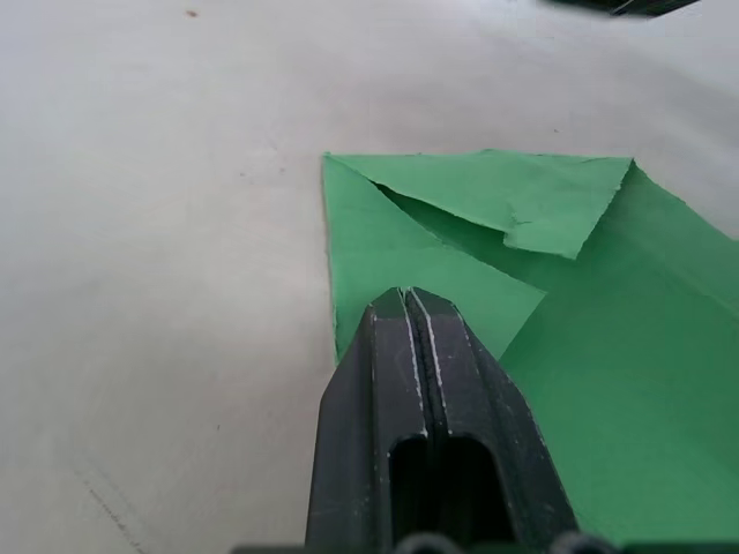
<question>Could you check which is nearer to the camera, the surface at (234, 246) or the surface at (79, 503)?
A. the surface at (79, 503) B. the surface at (234, 246)</question>
<answer>A. the surface at (79, 503)</answer>
<question>What's the distance from my viewpoint to the surface at (292, 332)?
A. 107 millimetres B. 64 millimetres</question>
<answer>A. 107 millimetres</answer>
<question>As seen in the photo, which lies farther from the camera: the surface at (229, 248) or the surface at (127, 390)?
A. the surface at (229, 248) B. the surface at (127, 390)</question>
<answer>A. the surface at (229, 248)</answer>
